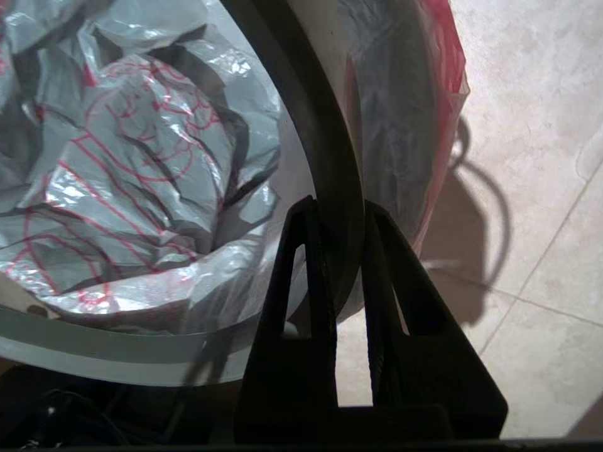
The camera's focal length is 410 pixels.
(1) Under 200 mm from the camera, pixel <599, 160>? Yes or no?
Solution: No
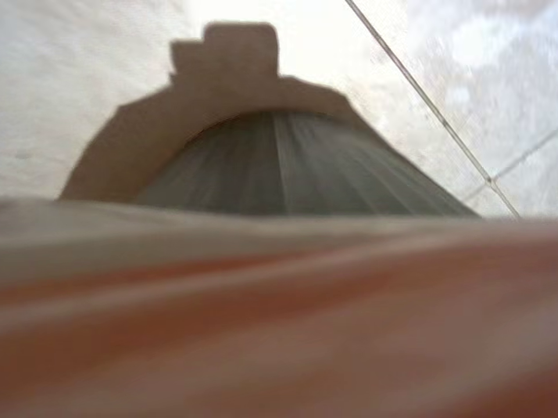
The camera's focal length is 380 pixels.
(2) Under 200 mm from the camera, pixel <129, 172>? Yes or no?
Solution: No
